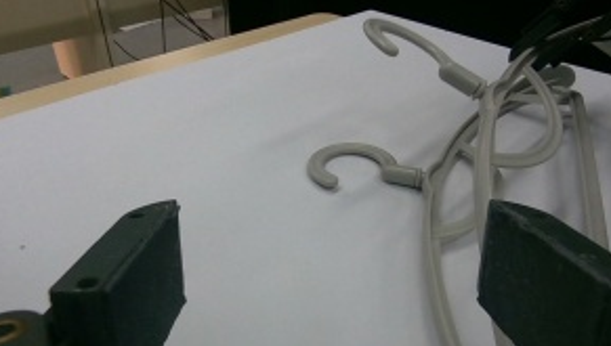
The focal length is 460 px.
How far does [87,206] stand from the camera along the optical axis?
0.299 meters

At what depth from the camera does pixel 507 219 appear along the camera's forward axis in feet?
0.303

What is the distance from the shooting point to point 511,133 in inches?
15.33

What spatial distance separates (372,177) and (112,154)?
20.2 cm

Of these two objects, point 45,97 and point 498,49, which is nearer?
point 45,97

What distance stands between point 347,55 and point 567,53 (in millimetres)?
260

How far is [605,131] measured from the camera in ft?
1.293

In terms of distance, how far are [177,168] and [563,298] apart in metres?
0.299

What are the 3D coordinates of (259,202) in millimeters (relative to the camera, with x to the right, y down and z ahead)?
(-31, 20, 308)

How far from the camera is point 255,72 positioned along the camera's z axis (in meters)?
0.494

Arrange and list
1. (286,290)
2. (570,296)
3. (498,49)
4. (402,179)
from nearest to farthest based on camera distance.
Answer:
1. (570,296)
2. (286,290)
3. (402,179)
4. (498,49)

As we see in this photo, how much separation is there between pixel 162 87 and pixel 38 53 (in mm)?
2324

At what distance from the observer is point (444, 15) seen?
1118 millimetres

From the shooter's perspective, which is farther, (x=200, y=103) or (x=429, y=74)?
(x=429, y=74)

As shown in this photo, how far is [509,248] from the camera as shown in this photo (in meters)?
0.091

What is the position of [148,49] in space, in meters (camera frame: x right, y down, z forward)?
(-0.641, -0.503, 1.862)

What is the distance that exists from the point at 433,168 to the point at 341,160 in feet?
0.228

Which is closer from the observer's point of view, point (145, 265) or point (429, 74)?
point (145, 265)

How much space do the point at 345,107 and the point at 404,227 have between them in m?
0.170

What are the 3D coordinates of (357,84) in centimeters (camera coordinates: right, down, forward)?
(5.3, -9.0, 47.1)

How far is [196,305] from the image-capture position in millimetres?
234

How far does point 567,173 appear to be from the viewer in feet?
1.130

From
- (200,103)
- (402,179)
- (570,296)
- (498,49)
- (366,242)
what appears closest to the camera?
(570,296)
